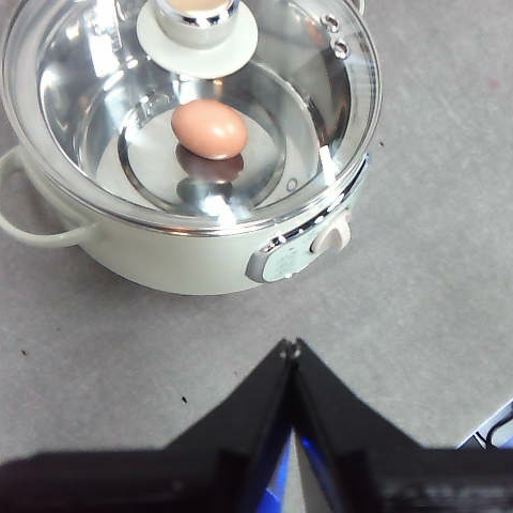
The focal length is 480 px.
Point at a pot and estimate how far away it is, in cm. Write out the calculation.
Position in the image: (171, 258)
Edges: (13, 147), (367, 147)
Size in pixels = 367 − 13 = 354 px
Physical size ≈ 21.9 cm
Distance = focal length × physical size / size in pixels = 480 × 21.9 / 354 = 29.7 cm
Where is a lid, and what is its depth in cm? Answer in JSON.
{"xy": [294, 64], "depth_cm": 39.6}
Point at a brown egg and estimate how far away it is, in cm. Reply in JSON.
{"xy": [210, 128], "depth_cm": 37.8}
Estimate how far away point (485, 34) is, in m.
0.553
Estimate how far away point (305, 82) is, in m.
0.398
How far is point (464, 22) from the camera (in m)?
0.555
